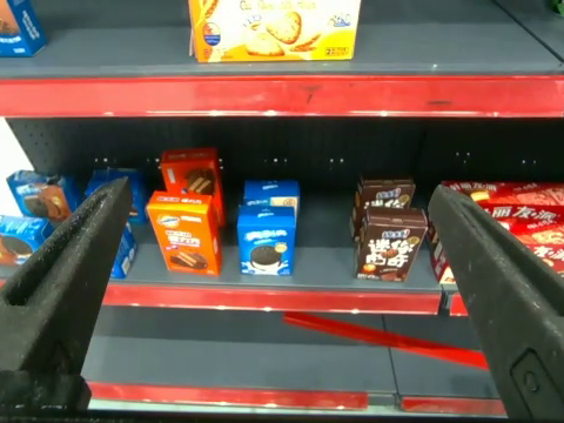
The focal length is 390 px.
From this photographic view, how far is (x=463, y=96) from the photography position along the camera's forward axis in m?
0.417

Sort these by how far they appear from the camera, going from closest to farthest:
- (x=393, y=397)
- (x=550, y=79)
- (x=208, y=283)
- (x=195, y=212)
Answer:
1. (x=550, y=79)
2. (x=195, y=212)
3. (x=208, y=283)
4. (x=393, y=397)

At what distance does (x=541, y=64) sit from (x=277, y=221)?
39.6 cm

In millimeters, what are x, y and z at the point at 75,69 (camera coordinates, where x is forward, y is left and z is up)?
(404, 225, 155)

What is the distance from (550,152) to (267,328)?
31.82 inches

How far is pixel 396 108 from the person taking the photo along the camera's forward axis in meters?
0.422

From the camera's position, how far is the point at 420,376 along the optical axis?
40.61 inches

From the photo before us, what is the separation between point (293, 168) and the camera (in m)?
0.878

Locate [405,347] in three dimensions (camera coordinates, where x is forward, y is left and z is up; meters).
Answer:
(1.064, -0.333, -0.368)

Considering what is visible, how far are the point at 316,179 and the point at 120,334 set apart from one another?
73.1 cm

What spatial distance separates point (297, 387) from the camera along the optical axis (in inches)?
39.81

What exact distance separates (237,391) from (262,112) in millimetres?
831

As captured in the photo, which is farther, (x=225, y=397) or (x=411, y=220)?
(x=225, y=397)

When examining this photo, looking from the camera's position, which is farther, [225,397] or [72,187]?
[225,397]

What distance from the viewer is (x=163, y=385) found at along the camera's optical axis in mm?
997

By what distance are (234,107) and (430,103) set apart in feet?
0.681

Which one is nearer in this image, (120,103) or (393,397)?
(120,103)

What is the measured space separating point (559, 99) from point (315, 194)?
0.504 metres

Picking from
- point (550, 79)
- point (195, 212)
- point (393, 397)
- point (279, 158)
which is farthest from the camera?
point (393, 397)

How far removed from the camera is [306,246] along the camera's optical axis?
780 millimetres

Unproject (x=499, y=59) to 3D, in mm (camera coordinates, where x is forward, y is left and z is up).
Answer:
(431, -232, 163)

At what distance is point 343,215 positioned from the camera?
83.6 cm

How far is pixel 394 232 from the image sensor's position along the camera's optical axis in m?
0.637
